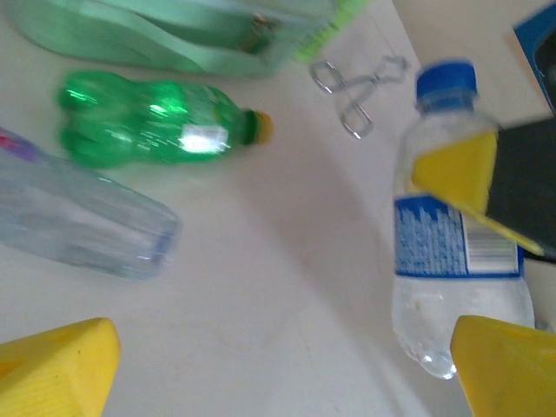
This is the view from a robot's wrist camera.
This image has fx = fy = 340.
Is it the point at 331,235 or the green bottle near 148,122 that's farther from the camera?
point at 331,235

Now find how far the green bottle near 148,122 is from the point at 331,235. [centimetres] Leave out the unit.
21.4

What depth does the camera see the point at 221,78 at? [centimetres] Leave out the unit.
33.5

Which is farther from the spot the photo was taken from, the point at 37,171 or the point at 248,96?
point at 248,96

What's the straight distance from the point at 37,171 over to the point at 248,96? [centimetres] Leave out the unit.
21.7

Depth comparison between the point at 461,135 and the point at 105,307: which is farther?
point at 105,307

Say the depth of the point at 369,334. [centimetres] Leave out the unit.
34.4

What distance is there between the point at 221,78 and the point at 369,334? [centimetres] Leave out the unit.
29.5

